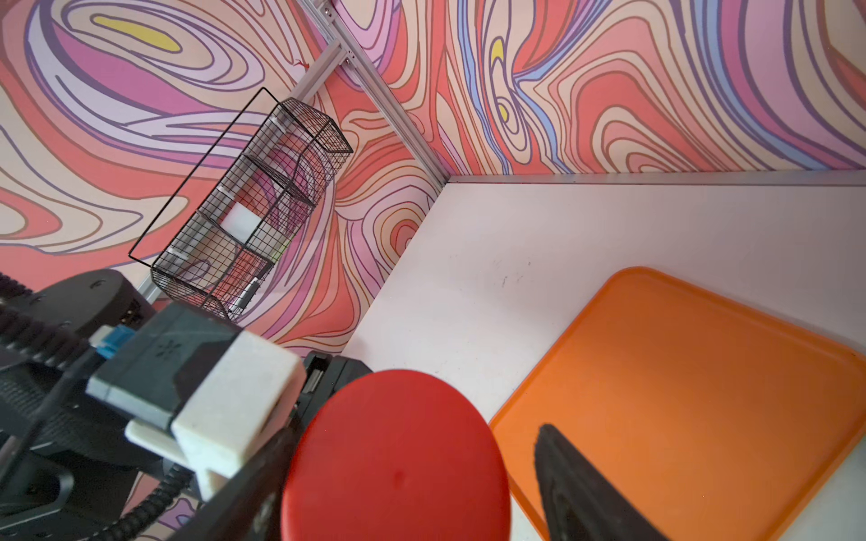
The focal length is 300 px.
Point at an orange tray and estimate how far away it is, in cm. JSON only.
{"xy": [708, 402], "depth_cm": 30.3}
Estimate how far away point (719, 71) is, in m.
0.35
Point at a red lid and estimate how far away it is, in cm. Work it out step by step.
Pixel: (398, 470)
Endpoints: (295, 455), (500, 455)
Size in the image = 500 - 295 = 205 px
Physical size ≈ 5.5 cm
Distance = focal length * physical size / size in the image = 300 * 5.5 / 205 = 8.0 cm
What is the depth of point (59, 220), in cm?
46.8
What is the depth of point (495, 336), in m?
0.49
